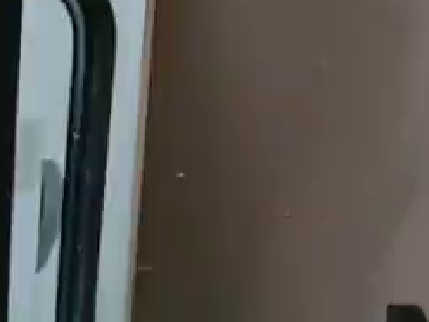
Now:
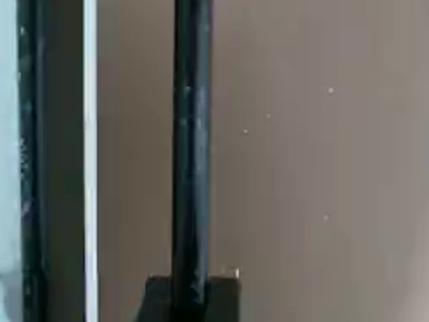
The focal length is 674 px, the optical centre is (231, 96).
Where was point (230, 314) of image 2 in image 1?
on the gripper
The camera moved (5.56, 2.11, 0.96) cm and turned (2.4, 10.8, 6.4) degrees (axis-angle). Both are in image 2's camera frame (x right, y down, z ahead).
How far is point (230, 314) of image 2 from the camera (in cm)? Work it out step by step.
In image 1: it moves with the camera, so can't triangulate
Depth by eye ≈ 13.2 cm
